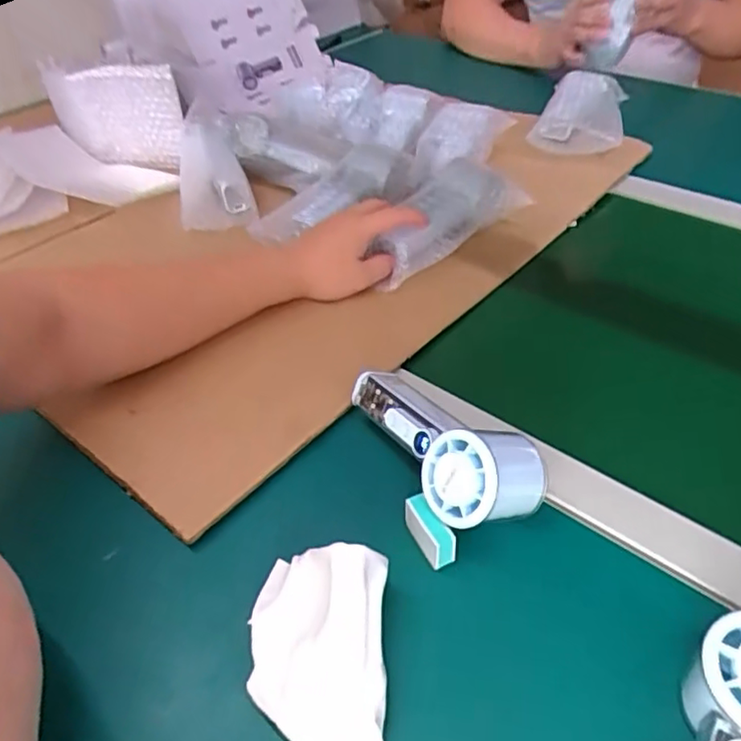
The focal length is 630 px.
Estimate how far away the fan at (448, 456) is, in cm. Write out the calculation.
Endpoints: (351, 400), (545, 493)
True size: about 14.9 cm
Size in pixels = sqrt((545 - 351)^2 + (493 - 400)^2) = 215 px
Distance = focal length * true size / size in pixels = 630 * 14.9 / 215 = 43.7 cm
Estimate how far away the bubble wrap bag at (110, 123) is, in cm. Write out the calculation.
Endpoints: (56, 115), (182, 115)
True size: about 16.2 cm
Size in pixels = 182 - 56 = 126 px
Distance = focal length * true size / size in pixels = 630 * 16.2 / 126 = 81.0 cm
